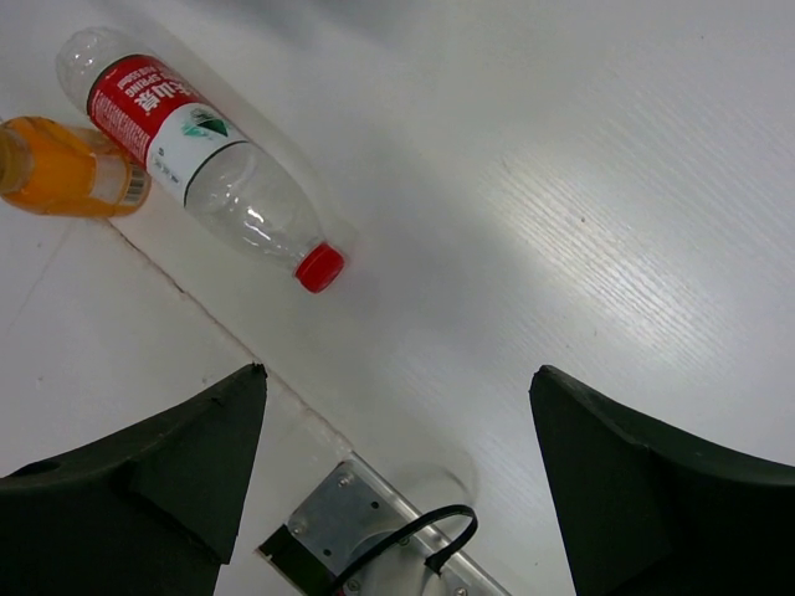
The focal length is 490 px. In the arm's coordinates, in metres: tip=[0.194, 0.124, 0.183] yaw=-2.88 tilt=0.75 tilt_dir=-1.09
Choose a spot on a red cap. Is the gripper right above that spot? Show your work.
Red cap: pixel (318, 270)
Where the gripper would land: (457, 297)
Gap right in the picture ≈ -0.086 m
Gap up in the picture ≈ 0.022 m
Picture right, in the arm's axes = (cos(yaw), sin(yaw)) = (cos(-2.88), sin(-2.88)) = (-0.966, -0.259)
Picture up, in the arm's axes = (-sin(yaw), cos(yaw)) = (0.259, -0.966)
Move = gap right × picture right + gap up × picture up = -0.086 × (-0.966, -0.259) + 0.022 × (0.259, -0.966) = (0.089, 0.001) m
Target = tip + move = (0.194, 0.124) + (0.089, 0.001) = (0.283, 0.125) m
Distance to move = √(0.089² + 0.001²) = 0.089 m
Lined up (within 0.02 m)? 0.089 ≥ 0.02, so no
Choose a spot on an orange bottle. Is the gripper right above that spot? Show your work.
Orange bottle: pixel (59, 170)
Where the gripper would land: (457, 297)
Gap right in the picture ≈ -0.241 m
Gap up in the picture ≈ 0.086 m
Picture right, in the arm's axes = (cos(yaw), sin(yaw)) = (cos(-2.88), sin(-2.88)) = (-0.966, -0.259)
Picture up, in the arm's axes = (-sin(yaw), cos(yaw)) = (0.259, -0.966)
Move = gap right × picture right + gap up × picture up = -0.241 × (-0.966, -0.259) + 0.086 × (0.259, -0.966) = (0.255, -0.021) m
Target = tip + move = (0.194, 0.124) + (0.255, -0.021) = (0.449, 0.103) m
Distance to move = √(0.255² + (-0.021)²) = 0.256 m
Lined up (within 0.02 m)? 0.256 ≥ 0.02, so no
